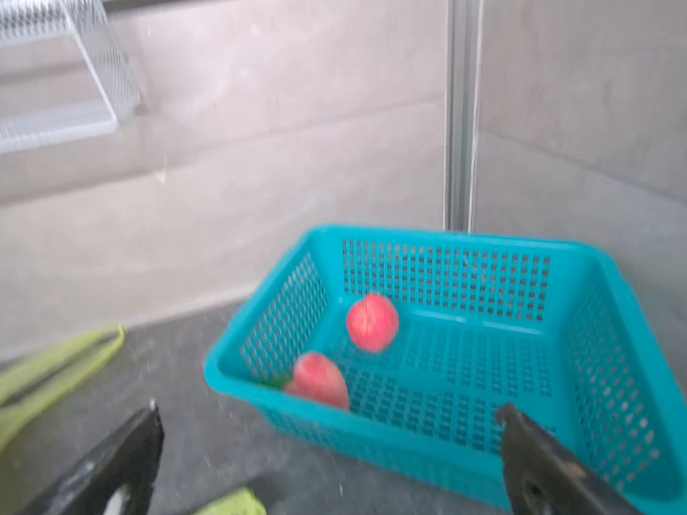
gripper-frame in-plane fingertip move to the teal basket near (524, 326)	22.3 cm to the right; 19.6 cm down
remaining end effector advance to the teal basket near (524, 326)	26.1 cm
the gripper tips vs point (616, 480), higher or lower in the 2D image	higher
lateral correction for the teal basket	right
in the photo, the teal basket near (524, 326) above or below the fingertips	above
